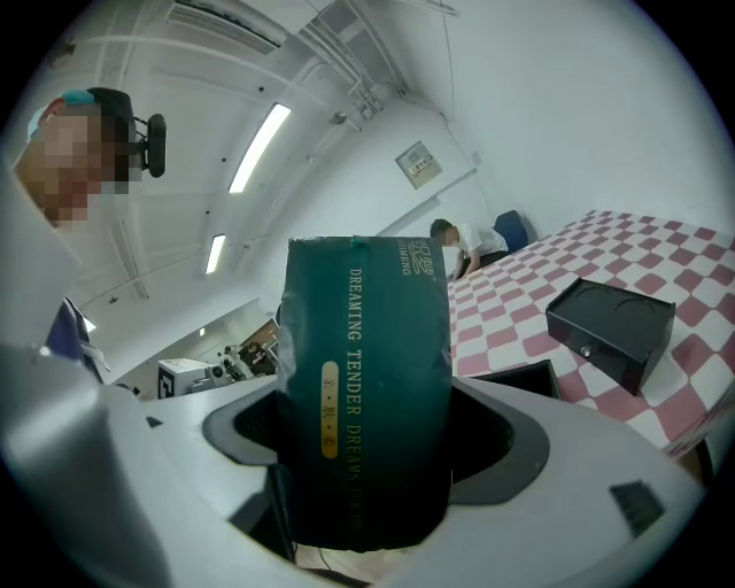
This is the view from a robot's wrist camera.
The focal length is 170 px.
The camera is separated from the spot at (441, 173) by 1.98 m.
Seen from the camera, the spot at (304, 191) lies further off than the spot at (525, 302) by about 2.34 m.
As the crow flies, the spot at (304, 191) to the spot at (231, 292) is 3.07 m.
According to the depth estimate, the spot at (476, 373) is 0.36 m from the camera.
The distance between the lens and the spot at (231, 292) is 3.70 m.
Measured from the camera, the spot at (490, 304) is 0.55 m away.
